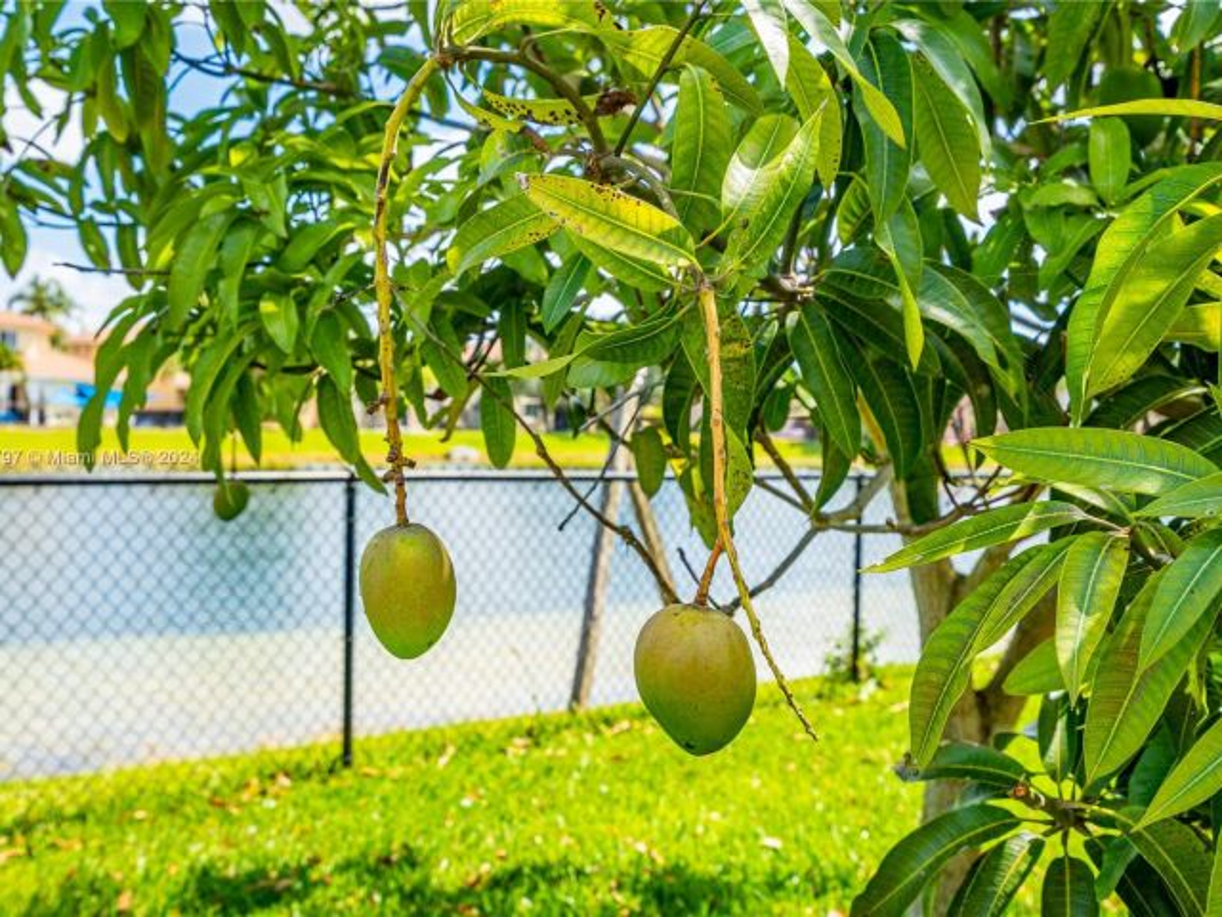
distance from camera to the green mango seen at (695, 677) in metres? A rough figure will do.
I'd say 1.1 m.

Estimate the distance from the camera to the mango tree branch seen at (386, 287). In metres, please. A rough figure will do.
1.2 m or so.

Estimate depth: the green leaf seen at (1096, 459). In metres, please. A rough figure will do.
About 1.4 m.

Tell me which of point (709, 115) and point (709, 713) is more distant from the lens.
It's point (709, 115).

